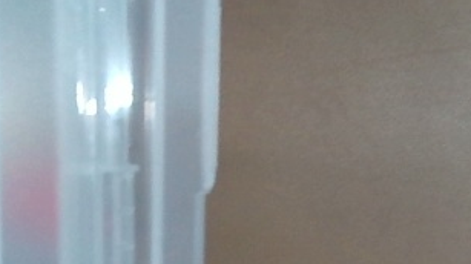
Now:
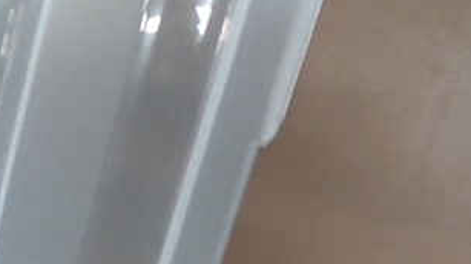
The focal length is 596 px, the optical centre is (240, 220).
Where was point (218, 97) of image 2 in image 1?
moved
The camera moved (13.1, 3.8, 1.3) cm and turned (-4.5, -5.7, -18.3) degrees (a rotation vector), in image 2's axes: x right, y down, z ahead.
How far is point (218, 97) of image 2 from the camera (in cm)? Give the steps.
In image 1: it moved, so can't triangulate
Depth by eye ≈ 14.9 cm
